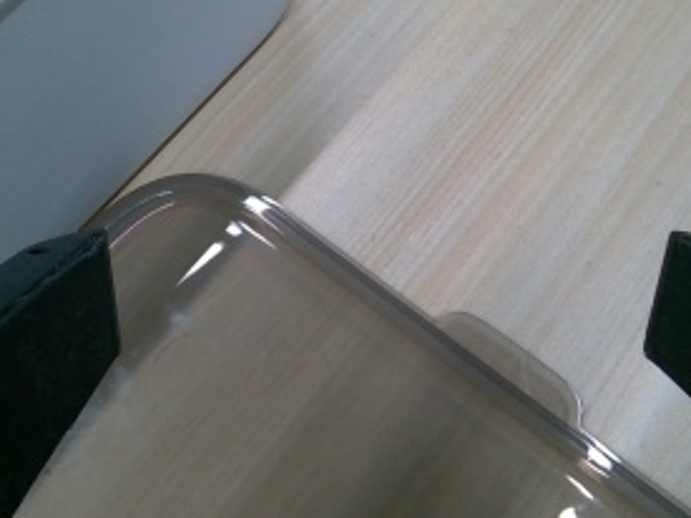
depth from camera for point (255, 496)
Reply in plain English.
Maybe 14.0 cm.
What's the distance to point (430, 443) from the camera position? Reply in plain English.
About 14.2 cm.
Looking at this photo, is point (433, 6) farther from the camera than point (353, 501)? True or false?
True
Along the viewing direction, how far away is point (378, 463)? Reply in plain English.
Estimated at 14.1 cm.
